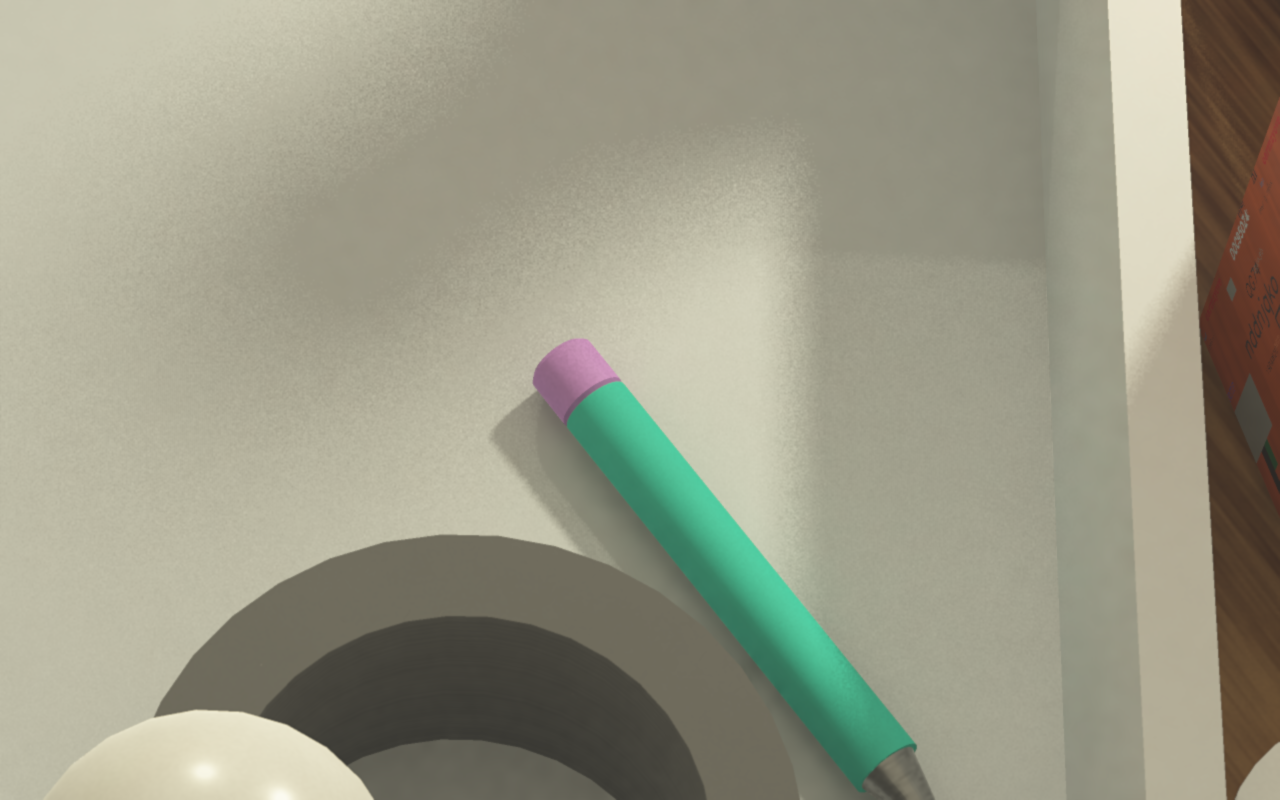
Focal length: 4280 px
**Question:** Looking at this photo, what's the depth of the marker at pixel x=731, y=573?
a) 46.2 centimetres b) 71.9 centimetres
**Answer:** b)

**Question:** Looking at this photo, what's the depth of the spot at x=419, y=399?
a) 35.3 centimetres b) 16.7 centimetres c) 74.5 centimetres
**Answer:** c)

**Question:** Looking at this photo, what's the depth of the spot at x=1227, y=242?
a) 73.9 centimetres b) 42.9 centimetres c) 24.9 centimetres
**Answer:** a)

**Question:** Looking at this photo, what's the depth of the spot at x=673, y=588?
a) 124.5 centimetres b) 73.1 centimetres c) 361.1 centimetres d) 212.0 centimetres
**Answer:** b)

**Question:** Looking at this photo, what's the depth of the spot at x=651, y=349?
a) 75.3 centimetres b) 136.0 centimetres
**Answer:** a)

